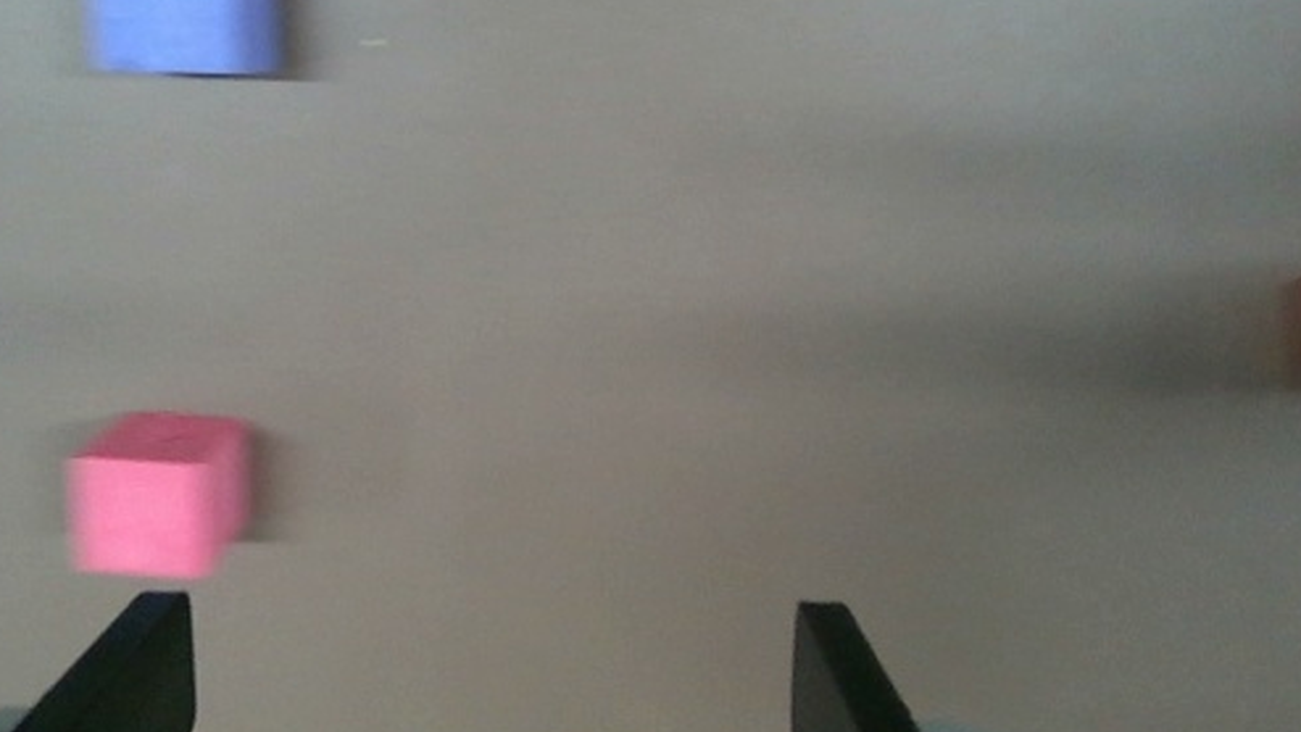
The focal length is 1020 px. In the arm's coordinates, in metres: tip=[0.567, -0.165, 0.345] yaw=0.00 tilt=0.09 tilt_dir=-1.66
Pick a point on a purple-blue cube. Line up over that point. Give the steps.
Purple-blue cube: pixel (185, 3)
Going straight down, the gripper lands at: (543, 271)
Gap right in the image: about -0.147 m
Gap up in the image: about 0.128 m
Image right, in the arm's axes = (cos(yaw), sin(yaw)) = (cos(0.00), sin(0.00)) = (1.000, 0.000)
Image up, in the arm's axes = (-sin(yaw), cos(yaw)) = (0.000, 1.000)
Move = gap right * image right + gap up * image up = -0.147 * (1.000, 0.000) + 0.128 * (0.000, 1.000) = (-0.147, 0.128) m
Goal = tip + move = (0.567, -0.165) + (-0.147, 0.128) = (0.420, -0.037) m
Length of the move = sqrt((-0.147)^2 + 0.128^2) = 0.195 m
Already lined up (within 0.02 m)? 0.195 >= 0.02, so no
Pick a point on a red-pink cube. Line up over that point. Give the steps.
Red-pink cube: pixel (161, 485)
Going straight down, the gripper lands at: (543, 271)
Gap right in the image: about -0.181 m
Gap up in the image: about -0.091 m
Image right, in the arm's axes = (cos(yaw), sin(yaw)) = (cos(0.00), sin(0.00)) = (1.000, 0.000)
Image up, in the arm's axes = (-sin(yaw), cos(yaw)) = (0.000, 1.000)
Move = gap right * image right + gap up * image up = -0.181 * (1.000, 0.000) + (-0.091) * (0.000, 1.000) = (-0.181, -0.091) m
Goal = tip + move = (0.567, -0.165) + (-0.181, -0.091) = (0.386, -0.256) m
Length of the move = sqrt((-0.181)^2 + (-0.091)^2) = 0.203 m
Already lined up (within 0.02 m)? 0.203 >= 0.02, so no
